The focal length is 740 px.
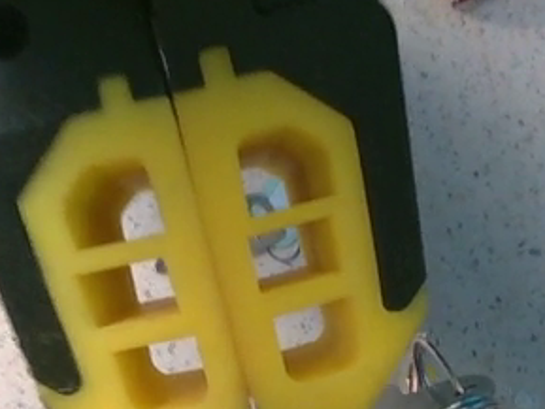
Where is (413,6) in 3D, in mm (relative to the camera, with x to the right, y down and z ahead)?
(69, -97, 365)

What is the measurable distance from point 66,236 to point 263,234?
0.078ft

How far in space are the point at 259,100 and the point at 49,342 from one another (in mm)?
39

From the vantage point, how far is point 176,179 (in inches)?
3.34

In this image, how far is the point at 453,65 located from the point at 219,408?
28.9cm

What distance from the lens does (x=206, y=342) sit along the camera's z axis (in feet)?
0.298

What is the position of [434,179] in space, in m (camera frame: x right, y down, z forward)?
(0.070, -0.011, 0.322)

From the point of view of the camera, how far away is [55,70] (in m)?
0.083

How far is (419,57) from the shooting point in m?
0.351

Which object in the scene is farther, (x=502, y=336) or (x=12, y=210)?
(x=502, y=336)

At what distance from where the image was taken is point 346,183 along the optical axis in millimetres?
89

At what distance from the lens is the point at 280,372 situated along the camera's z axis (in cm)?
9.4

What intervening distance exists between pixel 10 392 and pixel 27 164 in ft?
0.640

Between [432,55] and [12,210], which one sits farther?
[432,55]

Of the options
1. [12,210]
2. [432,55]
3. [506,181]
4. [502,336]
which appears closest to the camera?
[12,210]

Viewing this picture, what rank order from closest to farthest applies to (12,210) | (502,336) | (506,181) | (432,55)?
(12,210) → (502,336) → (506,181) → (432,55)

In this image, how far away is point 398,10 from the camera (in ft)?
1.186

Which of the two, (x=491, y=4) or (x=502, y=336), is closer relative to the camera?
(x=502, y=336)

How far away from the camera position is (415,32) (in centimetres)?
35.7

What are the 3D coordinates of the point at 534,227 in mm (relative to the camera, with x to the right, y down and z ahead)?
(112, 10, 319)

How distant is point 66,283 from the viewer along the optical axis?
0.087 meters

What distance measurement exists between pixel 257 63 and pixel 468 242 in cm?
24.5

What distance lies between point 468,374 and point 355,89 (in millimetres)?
223
